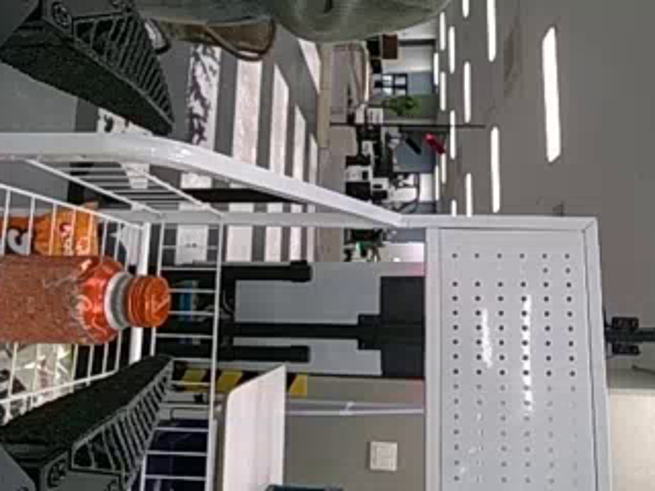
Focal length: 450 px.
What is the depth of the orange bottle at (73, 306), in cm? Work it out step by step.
Real size ≈ 6.1 cm
Opposite edges: (73, 256), (73, 342)
Apparent size = 342 − 256 = 86 px
Distance = focal length × real size ÷ apparent size = 450 × 6.1 ÷ 86 = 31.9 cm
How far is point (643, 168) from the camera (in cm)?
261.9
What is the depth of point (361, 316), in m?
1.39
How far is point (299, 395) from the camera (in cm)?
207.3
